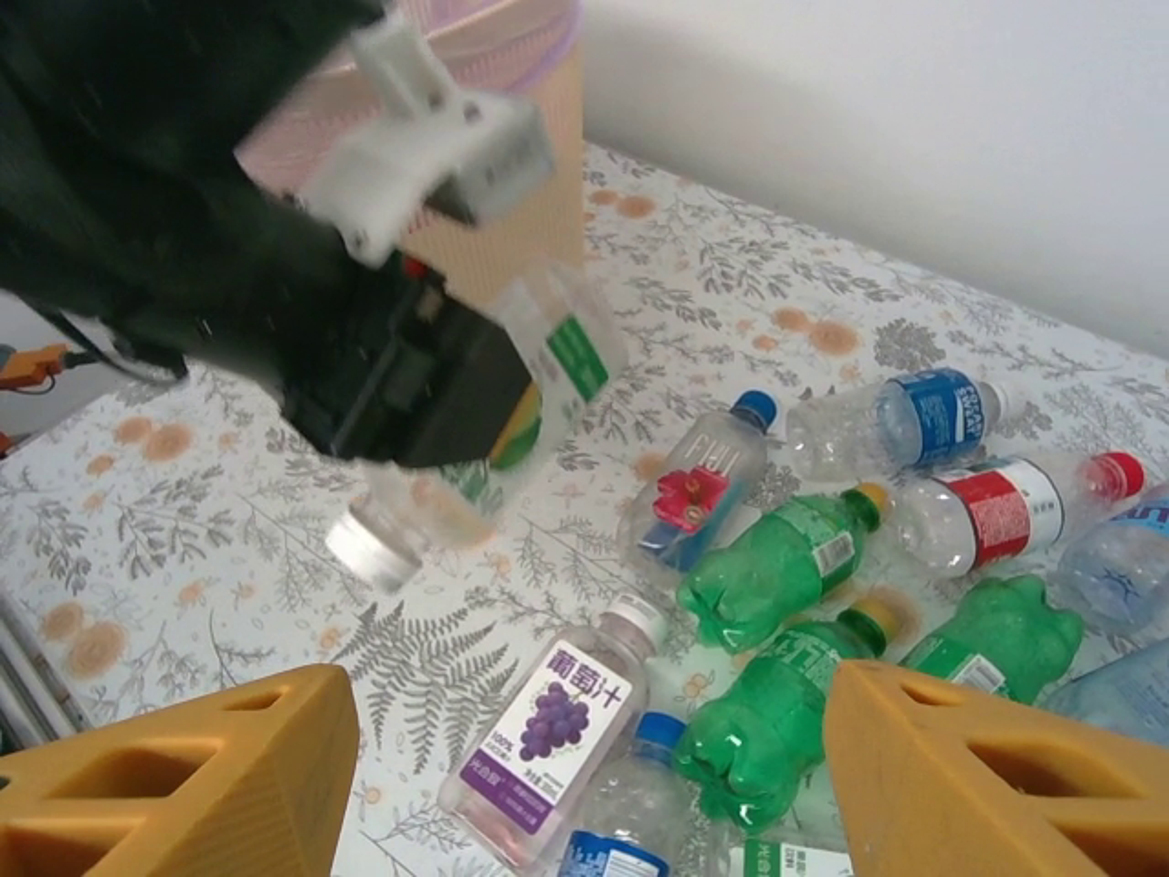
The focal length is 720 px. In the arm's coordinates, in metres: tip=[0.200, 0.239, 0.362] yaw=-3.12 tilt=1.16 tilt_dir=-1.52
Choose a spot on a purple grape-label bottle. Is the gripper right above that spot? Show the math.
Purple grape-label bottle: at (568, 722)
Going straight down, the gripper lands: below the image
Gap right in the image ≈ -0.038 m
Gap up in the image ≈ 0.099 m
Image right, in the arm's axes = (cos(yaw), sin(yaw)) = (cos(-3.12), sin(-3.12)) = (-1.000, -0.022)
Image up, in the arm's axes = (-sin(yaw), cos(yaw)) = (0.022, -1.000)
Move = gap right × image right + gap up × image up = -0.038 × (-1.000, -0.022) + 0.099 × (0.022, -1.000) = (0.040, -0.098) m
Goal = tip + move = (0.200, 0.239) + (0.040, -0.098) = (0.240, 0.141) m
Distance to move = √(0.040² + (-0.098)²) = 0.106 m
Lined up (within 0.02 m)? 0.106 ≥ 0.02, so no
